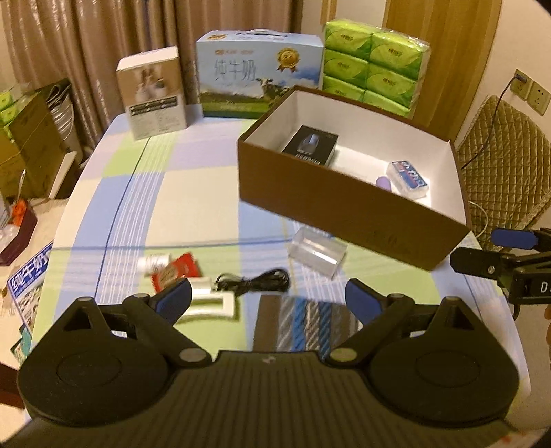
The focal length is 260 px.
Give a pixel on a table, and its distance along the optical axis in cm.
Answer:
(179, 193), 43.1 cm

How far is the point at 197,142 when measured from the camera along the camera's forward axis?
0.525 m

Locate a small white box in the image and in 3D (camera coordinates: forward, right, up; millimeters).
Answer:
(153, 90), at (453, -244, 273)

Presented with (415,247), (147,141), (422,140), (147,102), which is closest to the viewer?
(415,247)

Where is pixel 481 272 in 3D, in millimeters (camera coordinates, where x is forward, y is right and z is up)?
(130, 147, -36)

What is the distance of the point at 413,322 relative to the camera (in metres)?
0.082

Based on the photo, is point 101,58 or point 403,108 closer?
point 403,108

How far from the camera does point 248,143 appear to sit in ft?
1.075

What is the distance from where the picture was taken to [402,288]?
33.3cm

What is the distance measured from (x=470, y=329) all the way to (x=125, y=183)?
1.719ft

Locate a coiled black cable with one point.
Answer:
(255, 281)

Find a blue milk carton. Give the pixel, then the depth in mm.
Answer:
[260, 72], 496 mm

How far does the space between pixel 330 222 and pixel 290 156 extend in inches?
4.64

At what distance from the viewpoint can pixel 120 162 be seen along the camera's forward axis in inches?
18.82

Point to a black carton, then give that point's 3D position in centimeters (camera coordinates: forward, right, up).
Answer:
(310,146), at (45.1, 7.4, 13.2)

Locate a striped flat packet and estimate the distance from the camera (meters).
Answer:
[303,322], 0.278 meters

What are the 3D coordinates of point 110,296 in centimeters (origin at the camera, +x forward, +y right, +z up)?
(30.3, -22.4, -10.8)

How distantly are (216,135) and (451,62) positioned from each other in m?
0.800

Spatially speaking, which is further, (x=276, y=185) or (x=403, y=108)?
(x=403, y=108)

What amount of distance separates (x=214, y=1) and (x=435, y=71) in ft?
3.554

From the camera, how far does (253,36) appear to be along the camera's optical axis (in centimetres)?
45.5

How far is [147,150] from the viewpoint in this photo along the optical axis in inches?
19.87

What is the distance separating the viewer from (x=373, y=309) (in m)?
0.105
